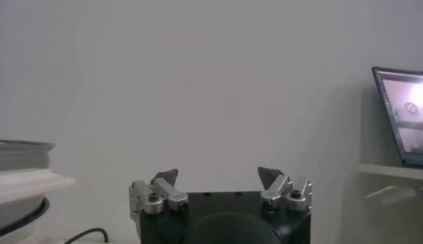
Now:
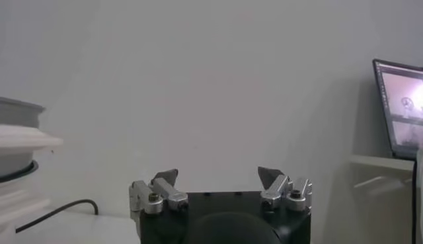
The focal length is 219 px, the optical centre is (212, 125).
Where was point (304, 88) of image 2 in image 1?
[306, 100]
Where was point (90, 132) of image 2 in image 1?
[97, 159]
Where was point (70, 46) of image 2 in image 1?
[73, 76]
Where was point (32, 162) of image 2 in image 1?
[43, 200]
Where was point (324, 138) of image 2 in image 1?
[330, 149]
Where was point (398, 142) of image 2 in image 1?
[406, 150]
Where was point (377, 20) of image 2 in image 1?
[372, 29]
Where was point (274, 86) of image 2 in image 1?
[276, 100]
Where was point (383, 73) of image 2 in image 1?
[384, 80]
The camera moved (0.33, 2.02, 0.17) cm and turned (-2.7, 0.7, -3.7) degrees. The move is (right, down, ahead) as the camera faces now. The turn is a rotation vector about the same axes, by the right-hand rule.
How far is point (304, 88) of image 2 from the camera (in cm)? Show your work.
In image 1: (306, 100)
Lens distortion: small
Without the rotation = (306, 100) rotated by (2.7, -0.7, 3.7) degrees = (305, 96)
Disparity in y = 96 - 88 = 8 px, too small to triangulate
Depth by eye ≈ 57.1 cm
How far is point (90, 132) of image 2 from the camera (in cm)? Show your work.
In image 1: (97, 159)
Lens distortion: small
Without the rotation = (97, 159) rotated by (2.7, -0.7, 3.7) degrees = (93, 141)
Disparity in y = 141 - 132 = 9 px, too small to triangulate
Depth by eye ≈ 50.3 cm
